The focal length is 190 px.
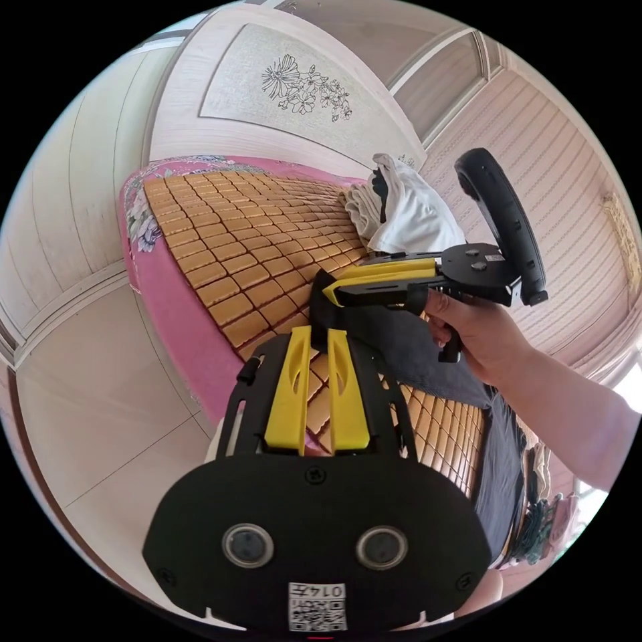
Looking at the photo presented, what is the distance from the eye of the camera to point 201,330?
149 mm

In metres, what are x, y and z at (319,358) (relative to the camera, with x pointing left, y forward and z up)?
(0.006, 0.193, -0.033)

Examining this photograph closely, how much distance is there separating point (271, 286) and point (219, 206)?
0.587ft

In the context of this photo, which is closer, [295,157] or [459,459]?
[459,459]

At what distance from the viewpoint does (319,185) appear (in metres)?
0.509

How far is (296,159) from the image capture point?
549mm

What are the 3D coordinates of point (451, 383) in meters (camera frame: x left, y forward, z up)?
(-0.223, 0.281, -0.101)

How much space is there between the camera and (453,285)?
0.119 meters

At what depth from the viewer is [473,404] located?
0.973ft

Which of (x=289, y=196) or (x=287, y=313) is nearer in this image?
(x=287, y=313)

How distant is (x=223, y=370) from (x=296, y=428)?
111mm

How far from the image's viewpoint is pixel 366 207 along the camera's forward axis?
38.3 cm

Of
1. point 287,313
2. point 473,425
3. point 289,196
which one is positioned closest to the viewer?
point 287,313

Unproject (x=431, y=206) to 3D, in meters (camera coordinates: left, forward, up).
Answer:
(-0.176, 0.245, 0.198)

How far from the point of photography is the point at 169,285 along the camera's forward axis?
150 mm

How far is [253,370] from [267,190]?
40.3 cm

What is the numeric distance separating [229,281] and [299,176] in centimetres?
51.6

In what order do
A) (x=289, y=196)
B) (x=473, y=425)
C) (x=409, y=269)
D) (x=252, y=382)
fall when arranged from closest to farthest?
1. (x=252, y=382)
2. (x=409, y=269)
3. (x=473, y=425)
4. (x=289, y=196)

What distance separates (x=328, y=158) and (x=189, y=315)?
2.894 ft

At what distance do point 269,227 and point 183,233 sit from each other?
0.130 metres

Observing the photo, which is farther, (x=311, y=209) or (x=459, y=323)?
(x=311, y=209)

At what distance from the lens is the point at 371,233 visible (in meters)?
0.371

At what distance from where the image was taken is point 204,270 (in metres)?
0.173
